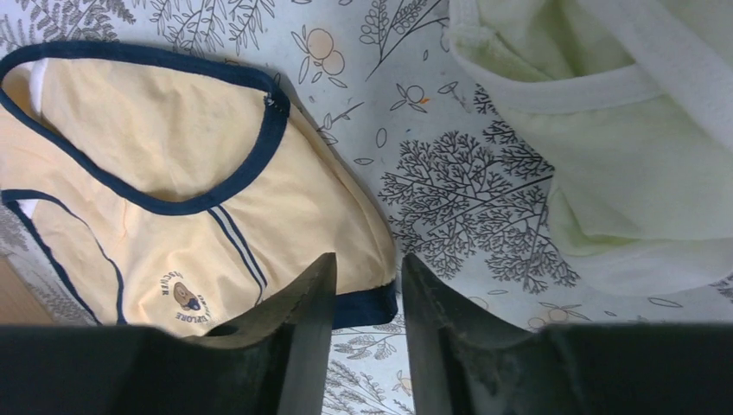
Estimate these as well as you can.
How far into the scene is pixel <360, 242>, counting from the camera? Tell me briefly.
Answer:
The camera is separated from pixel <360, 242> by 15.6 cm.
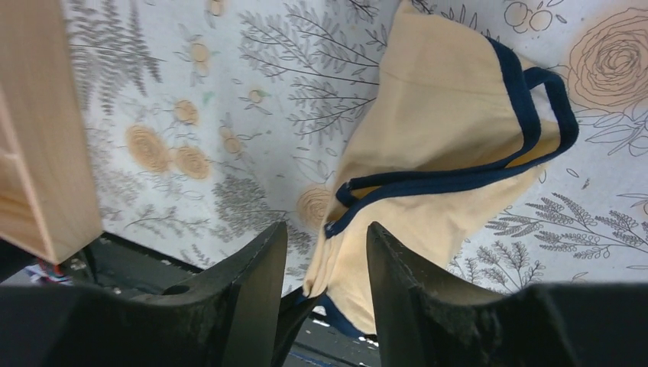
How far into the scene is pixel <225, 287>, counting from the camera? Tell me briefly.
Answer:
The camera is separated from pixel <225, 287> by 7.5 cm.
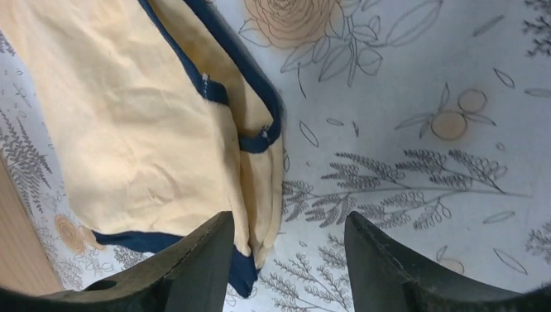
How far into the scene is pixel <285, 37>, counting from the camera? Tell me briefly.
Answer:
The camera is separated from pixel <285, 37> by 14.4 cm.
